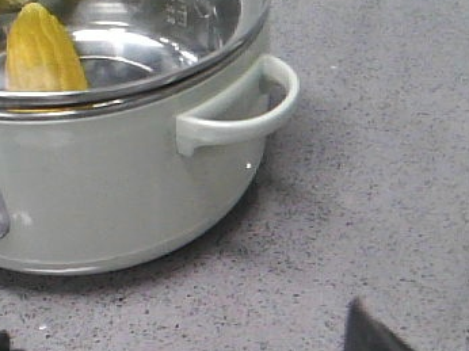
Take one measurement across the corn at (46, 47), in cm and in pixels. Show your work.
True size: about 4.2 cm
Endpoints: (7, 47), (73, 47)
Size in pixels = 73 - 7 = 66 px
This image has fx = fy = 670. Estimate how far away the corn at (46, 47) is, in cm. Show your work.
Depth = focal length * true size / size in pixels = 670 * 4.2 / 66 = 42.6 cm
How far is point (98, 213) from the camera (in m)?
0.34
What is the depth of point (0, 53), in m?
0.47
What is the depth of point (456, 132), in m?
0.50
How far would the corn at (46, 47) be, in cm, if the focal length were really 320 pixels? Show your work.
Depth = focal length * true size / size in pixels = 320 * 4.2 / 66 = 20.4 cm
